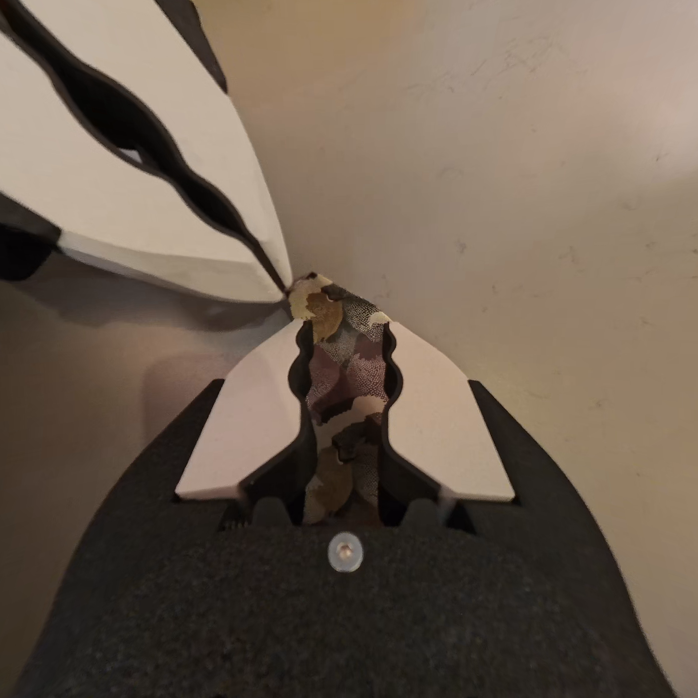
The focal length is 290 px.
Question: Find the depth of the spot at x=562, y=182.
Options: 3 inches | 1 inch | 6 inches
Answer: 6 inches

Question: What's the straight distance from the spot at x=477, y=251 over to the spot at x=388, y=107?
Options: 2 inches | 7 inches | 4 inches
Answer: 4 inches

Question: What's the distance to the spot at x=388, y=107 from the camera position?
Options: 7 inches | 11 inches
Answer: 7 inches

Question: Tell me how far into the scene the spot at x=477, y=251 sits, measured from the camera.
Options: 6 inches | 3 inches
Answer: 6 inches

